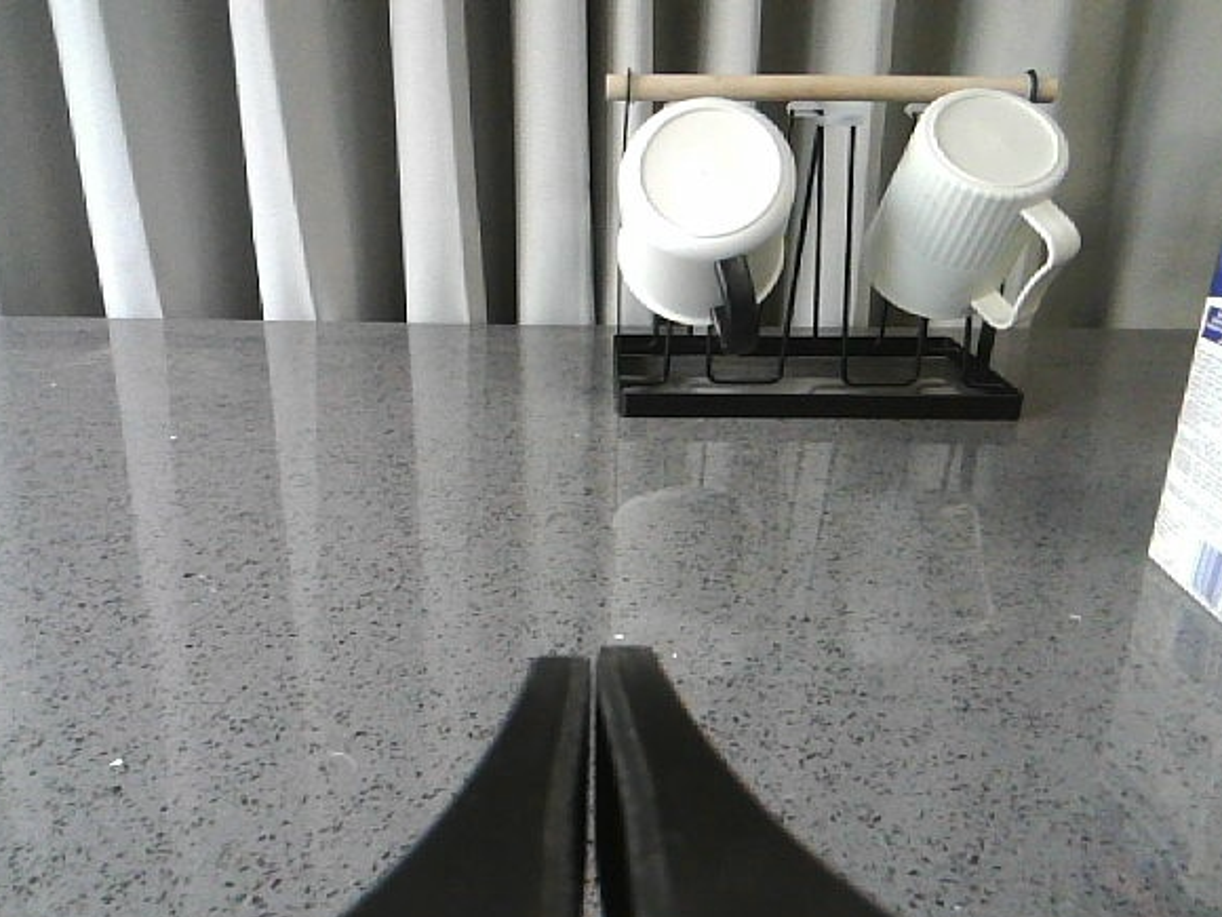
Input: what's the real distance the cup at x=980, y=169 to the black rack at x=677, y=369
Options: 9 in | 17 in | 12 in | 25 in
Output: 9 in
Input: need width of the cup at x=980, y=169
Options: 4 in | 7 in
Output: 4 in
